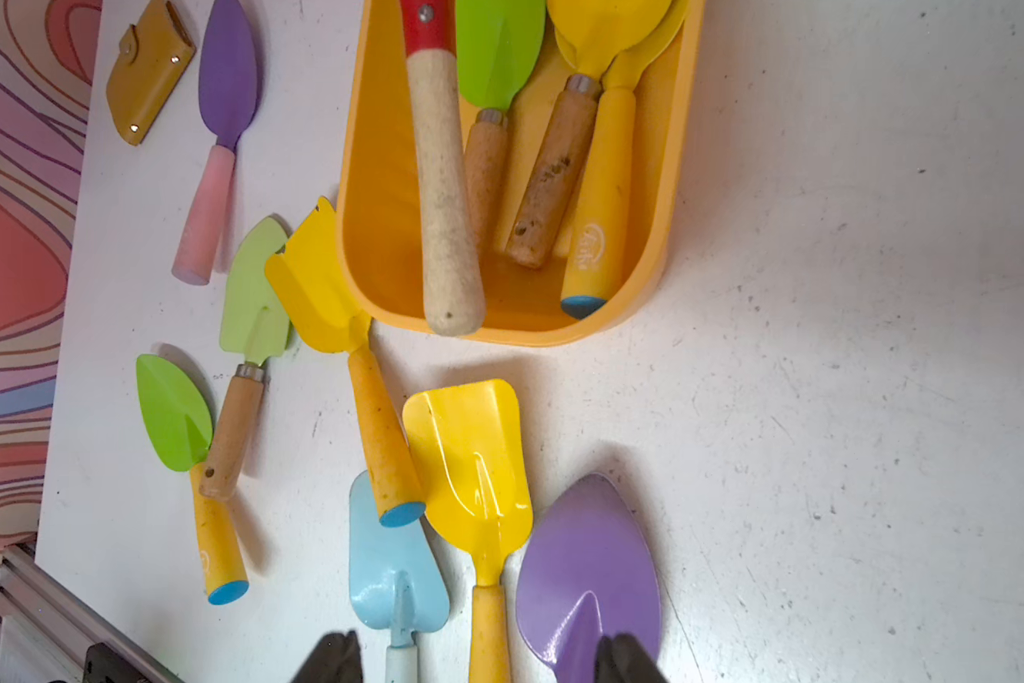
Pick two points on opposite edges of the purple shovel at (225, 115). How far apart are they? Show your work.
True span ≈ 20.8 cm
Edges: (203, 284), (240, 2)
Span in pixels = sqrt((240 - 203)^2 + (284 - 2)^2) = 284 px
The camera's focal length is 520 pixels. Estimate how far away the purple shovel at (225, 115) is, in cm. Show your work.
Distance = focal length * true span / span in pixels = 520 * 20.8 / 284 = 38.1 cm
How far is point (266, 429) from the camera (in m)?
0.381
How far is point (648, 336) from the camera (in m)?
0.254
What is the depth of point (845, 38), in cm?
22.1
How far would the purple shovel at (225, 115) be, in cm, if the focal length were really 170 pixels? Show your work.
Distance = focal length * true span / span in pixels = 170 * 20.8 / 284 = 12.5 cm
